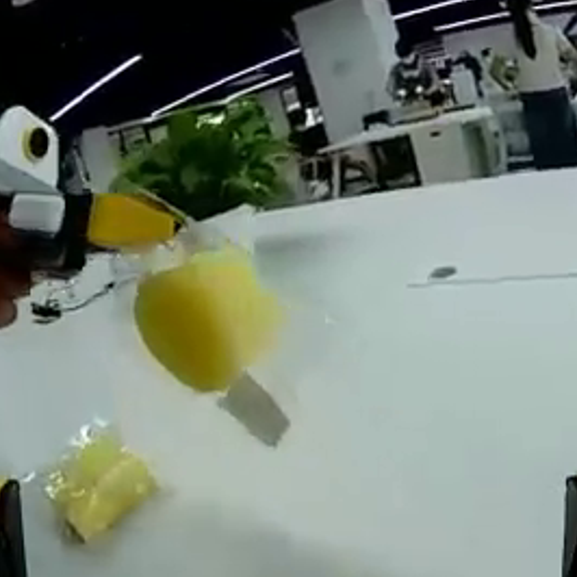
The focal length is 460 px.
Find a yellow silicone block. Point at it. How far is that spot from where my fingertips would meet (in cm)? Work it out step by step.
Where the fingertips would meet: pixel (332, 470), depth ≈ 12.8 cm
Yellow silicone block: pixel (207, 313), depth ≈ 23.4 cm
Forward = object depth - fingertip depth = 23.4 - 12.8 = 10.6 cm
Right of the fingertips ≈ -5.6 cm
Down from the fingertips ≈ -4.0 cm
Total distance = √(forward² + right² + down²) = √(10.6² + (-5.6)² + (-4.0)²) = 12.6 cm
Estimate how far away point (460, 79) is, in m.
4.861
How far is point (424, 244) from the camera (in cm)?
74.6
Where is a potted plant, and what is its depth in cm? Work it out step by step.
Pixel: (215, 163)
Edge pixels: (125, 179), (286, 145)
Size in pixels = √((286 - 125)² + (179 - 145)²) = 165 px
Actual size ≈ 31.5 cm
Depth = focal length · actual size / size in pixels = 460 · 31.5 / 165 = 87.8 cm
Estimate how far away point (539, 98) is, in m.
2.248
